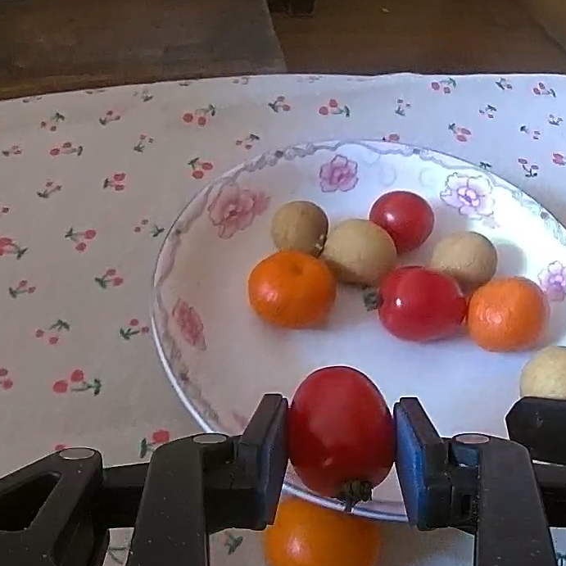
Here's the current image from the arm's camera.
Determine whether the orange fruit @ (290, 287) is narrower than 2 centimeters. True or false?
False.
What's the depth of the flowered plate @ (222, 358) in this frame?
Approximately 22.1 centimeters.
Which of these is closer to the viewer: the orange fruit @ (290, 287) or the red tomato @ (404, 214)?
That's the orange fruit.
